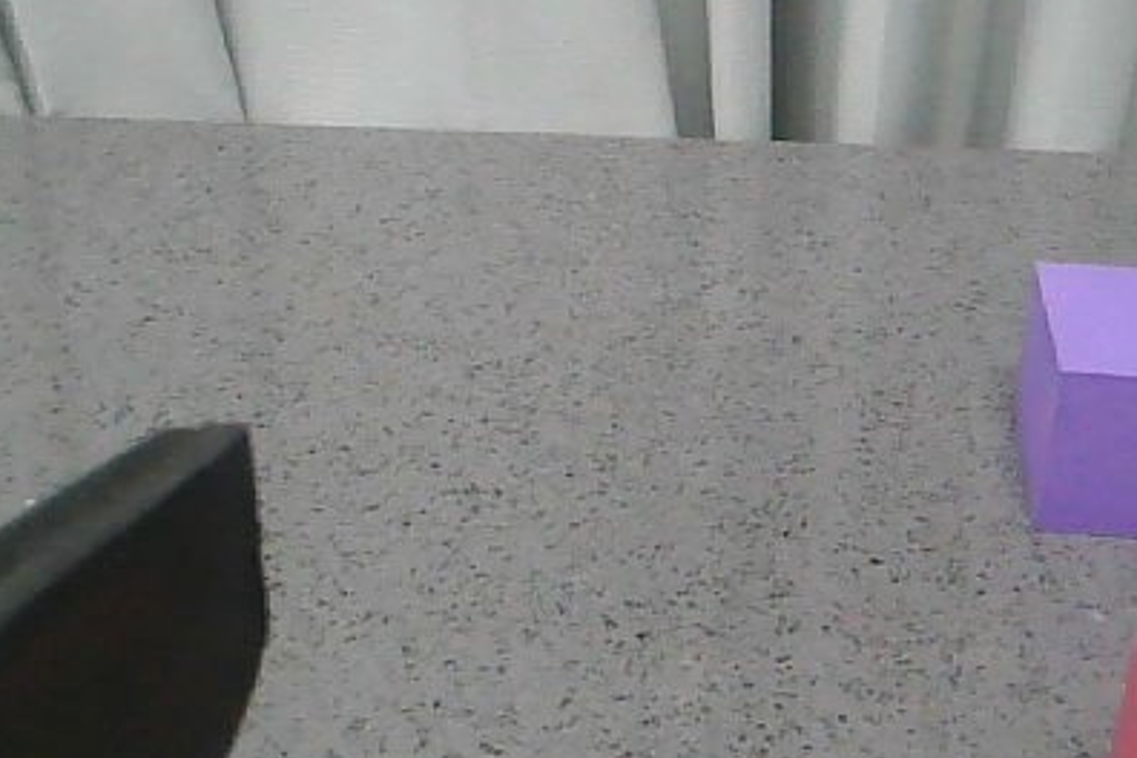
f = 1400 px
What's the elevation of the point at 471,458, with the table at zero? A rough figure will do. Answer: approx. 0 mm
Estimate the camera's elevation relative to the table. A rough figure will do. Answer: approx. 292 mm
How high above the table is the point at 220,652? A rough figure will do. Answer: approx. 224 mm
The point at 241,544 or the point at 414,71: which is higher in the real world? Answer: the point at 241,544
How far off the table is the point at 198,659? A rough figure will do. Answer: approx. 226 mm
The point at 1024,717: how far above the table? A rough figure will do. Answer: approx. 0 mm
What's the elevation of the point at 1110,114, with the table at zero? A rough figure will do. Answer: approx. 15 mm
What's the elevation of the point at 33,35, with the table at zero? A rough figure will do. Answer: approx. 42 mm
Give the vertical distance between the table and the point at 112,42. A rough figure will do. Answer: approx. 40 mm
